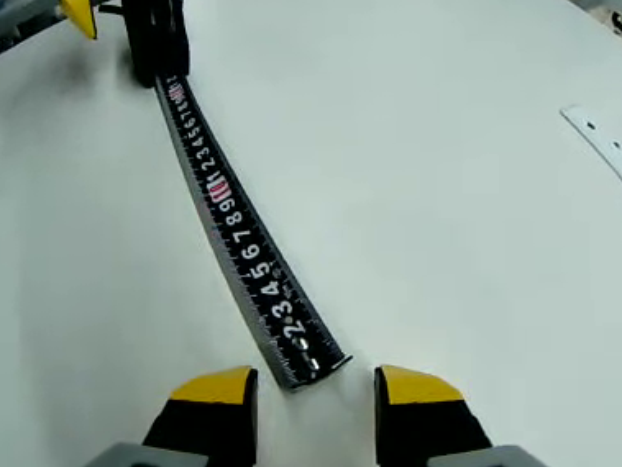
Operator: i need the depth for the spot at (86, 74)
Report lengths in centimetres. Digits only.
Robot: 24.7
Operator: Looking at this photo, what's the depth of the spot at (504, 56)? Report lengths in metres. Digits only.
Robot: 0.292
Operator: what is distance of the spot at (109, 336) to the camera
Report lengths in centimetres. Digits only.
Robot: 13.9
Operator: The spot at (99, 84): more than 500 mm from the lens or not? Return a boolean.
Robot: False
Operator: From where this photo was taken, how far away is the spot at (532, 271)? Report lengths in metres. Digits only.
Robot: 0.165
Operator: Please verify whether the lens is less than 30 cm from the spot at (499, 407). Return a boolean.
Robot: True
